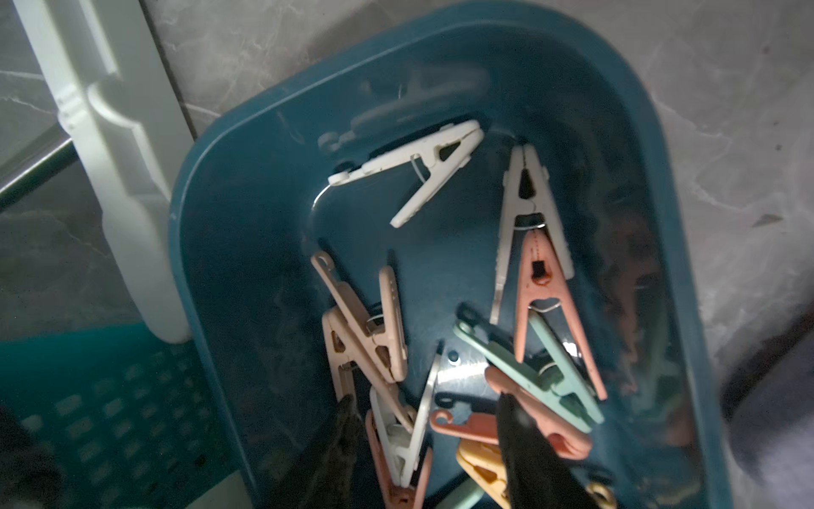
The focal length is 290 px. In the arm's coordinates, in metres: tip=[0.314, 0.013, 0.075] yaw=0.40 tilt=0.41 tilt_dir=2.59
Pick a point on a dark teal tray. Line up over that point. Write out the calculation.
Dark teal tray: at (185, 221)
Where the gripper would land: (449, 334)
Error right in the image ≈ -0.091 m
Error up in the image ≈ 0.058 m
Image right, in the arm's axes = (cos(yaw), sin(yaw)) = (cos(0.40), sin(0.40)) = (0.921, 0.389)
Image up, in the arm's axes = (-sin(yaw), cos(yaw)) = (-0.389, 0.921)
Move = error right × image right + error up × image up = -0.091 × (0.921, 0.389) + 0.058 × (-0.389, 0.921) = (-0.106, 0.018) m
Goal = tip + move = (0.314, 0.013) + (-0.106, 0.018) = (0.208, 0.031) m
Length of the move = √((-0.106)² + 0.018²) = 0.108 m
Already lined up (within 0.02 m)? 0.108 ≥ 0.02, so no
